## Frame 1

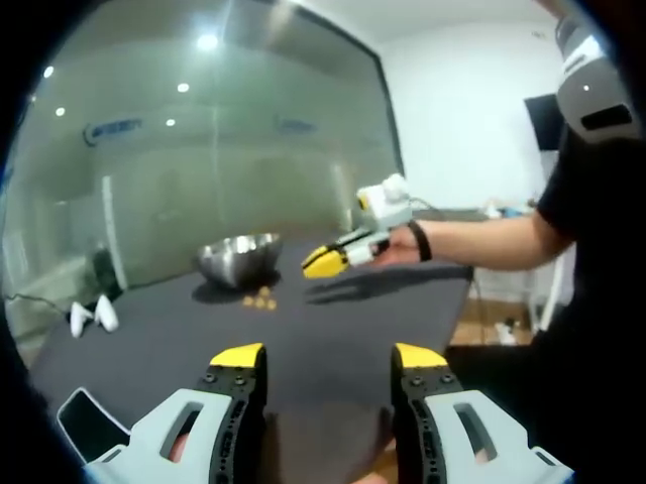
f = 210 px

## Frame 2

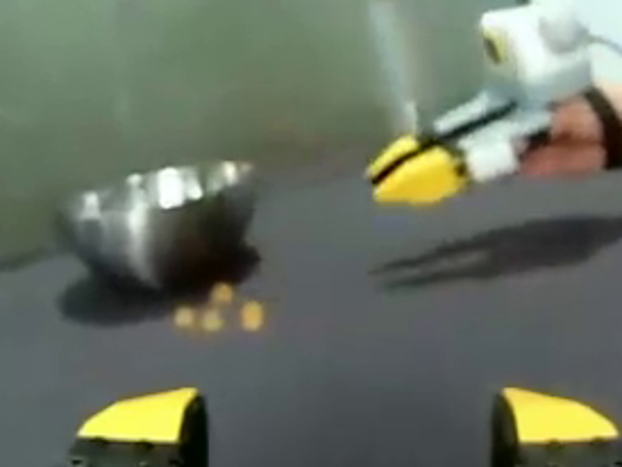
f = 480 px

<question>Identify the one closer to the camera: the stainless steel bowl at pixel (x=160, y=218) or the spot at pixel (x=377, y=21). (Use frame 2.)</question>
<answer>The stainless steel bowl at pixel (x=160, y=218)</answer>
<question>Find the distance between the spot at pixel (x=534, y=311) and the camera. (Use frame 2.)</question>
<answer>Approximately 10.8 in</answer>
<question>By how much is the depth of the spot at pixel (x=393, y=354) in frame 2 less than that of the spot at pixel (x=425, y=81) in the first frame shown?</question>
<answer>38.4 in</answer>
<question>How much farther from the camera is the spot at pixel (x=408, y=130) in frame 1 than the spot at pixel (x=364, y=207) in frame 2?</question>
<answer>35.8 in</answer>
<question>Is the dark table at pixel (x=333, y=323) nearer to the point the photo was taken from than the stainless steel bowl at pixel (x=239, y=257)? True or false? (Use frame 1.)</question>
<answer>True</answer>
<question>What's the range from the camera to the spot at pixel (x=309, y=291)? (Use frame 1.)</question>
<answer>Approximately 14.3 in</answer>
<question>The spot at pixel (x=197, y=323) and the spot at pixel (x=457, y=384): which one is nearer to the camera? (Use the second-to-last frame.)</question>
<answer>The spot at pixel (x=457, y=384)</answer>
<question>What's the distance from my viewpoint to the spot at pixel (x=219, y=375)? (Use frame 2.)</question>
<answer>Approximately 10.9 in</answer>
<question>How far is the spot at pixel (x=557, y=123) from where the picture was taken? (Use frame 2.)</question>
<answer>Approximately 12.0 in</answer>
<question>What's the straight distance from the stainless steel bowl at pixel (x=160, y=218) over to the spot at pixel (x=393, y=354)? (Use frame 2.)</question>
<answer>Approximately 7.7 in</answer>
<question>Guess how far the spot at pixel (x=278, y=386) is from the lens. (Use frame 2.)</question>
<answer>Approximately 10.1 in</answer>
